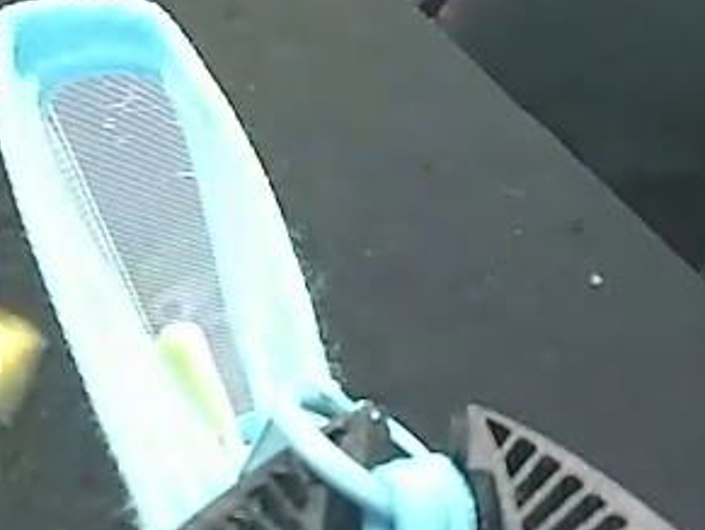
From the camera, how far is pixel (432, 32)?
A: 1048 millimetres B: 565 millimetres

B

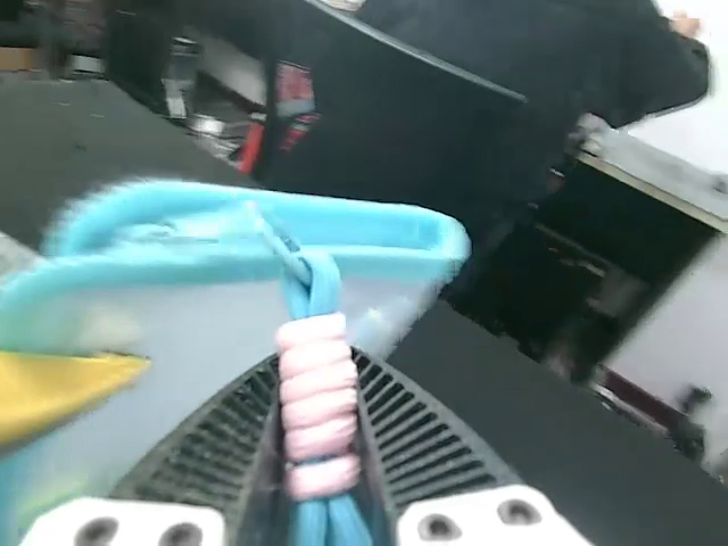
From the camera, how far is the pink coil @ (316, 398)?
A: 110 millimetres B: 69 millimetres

A

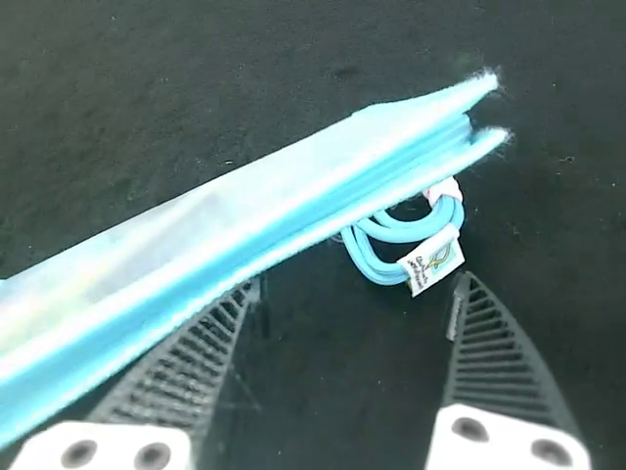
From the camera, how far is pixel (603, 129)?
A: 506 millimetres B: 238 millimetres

B

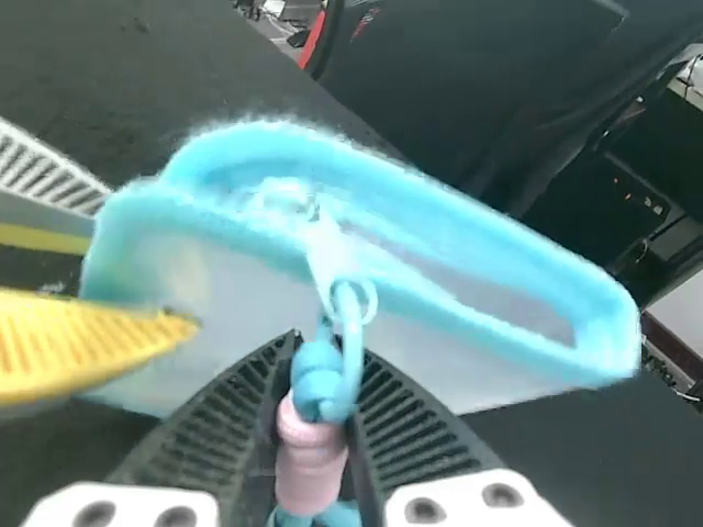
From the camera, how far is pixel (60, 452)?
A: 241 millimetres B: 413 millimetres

A

